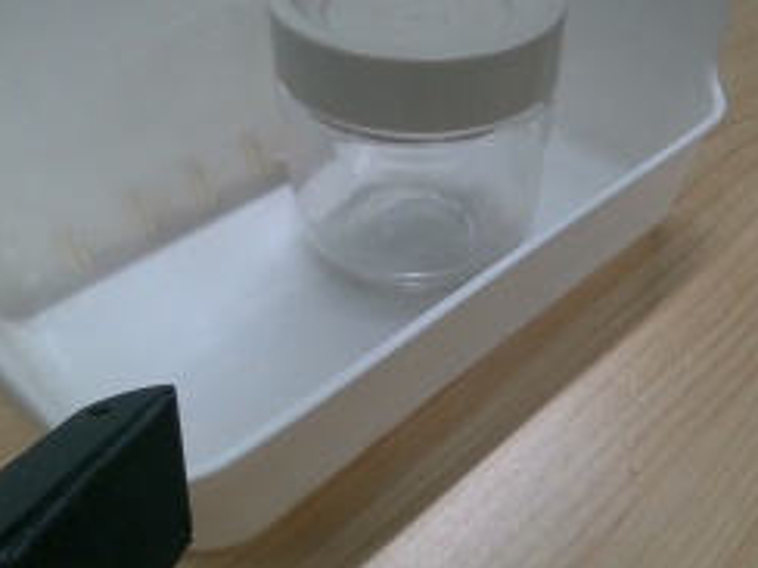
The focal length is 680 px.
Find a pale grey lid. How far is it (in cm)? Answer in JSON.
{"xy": [402, 66], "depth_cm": 15.1}
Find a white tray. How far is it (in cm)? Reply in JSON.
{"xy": [35, 135], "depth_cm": 19.9}
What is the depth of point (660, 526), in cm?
18.3
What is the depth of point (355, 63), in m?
0.153
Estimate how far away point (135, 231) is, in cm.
23.5
